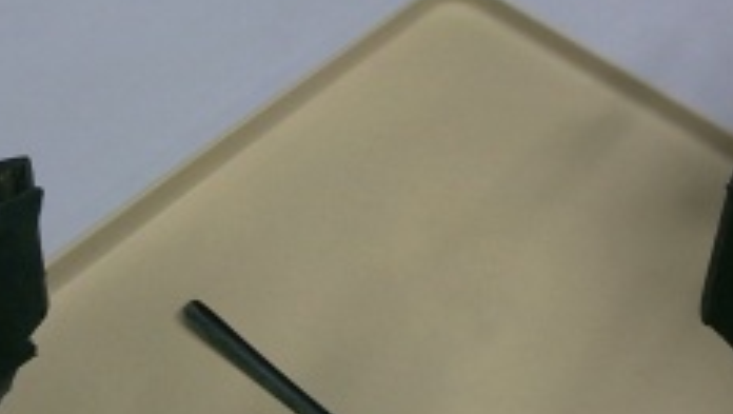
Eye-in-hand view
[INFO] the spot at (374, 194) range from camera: 32 cm.
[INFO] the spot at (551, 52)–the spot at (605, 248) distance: 14 cm.
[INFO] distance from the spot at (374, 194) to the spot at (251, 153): 6 cm.
